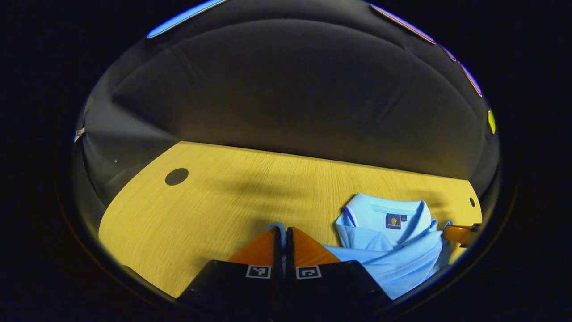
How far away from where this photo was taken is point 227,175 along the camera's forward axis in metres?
0.22

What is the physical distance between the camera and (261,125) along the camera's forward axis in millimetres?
223

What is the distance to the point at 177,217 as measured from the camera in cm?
14.2

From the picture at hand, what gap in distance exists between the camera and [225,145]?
0.932ft

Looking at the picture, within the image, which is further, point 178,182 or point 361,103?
point 178,182

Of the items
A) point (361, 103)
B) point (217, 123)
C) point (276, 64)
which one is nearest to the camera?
point (276, 64)

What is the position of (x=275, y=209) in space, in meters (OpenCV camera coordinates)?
(-0.012, 0.067, 0.174)

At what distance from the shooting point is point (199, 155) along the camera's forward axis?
10.22 inches

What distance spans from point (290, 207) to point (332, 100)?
0.552 ft

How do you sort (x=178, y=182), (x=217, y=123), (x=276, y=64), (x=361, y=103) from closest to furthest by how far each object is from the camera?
(x=276, y=64) < (x=361, y=103) < (x=178, y=182) < (x=217, y=123)

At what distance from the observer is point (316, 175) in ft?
0.76

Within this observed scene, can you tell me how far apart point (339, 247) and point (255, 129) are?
228 millimetres

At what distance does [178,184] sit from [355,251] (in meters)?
0.27

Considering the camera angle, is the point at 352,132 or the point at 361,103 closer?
the point at 361,103

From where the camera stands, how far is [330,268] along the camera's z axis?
5.8 centimetres

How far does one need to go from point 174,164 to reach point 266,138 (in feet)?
0.66

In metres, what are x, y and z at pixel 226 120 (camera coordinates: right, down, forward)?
(-0.100, -0.085, 0.221)

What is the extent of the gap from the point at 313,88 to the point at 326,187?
0.16m

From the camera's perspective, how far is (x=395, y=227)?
0.14m

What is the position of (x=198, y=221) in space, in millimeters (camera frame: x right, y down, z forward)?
(-110, 83, 145)

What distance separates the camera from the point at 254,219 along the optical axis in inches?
6.33

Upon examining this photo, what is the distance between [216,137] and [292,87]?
19.4 centimetres

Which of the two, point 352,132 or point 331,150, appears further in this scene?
point 331,150
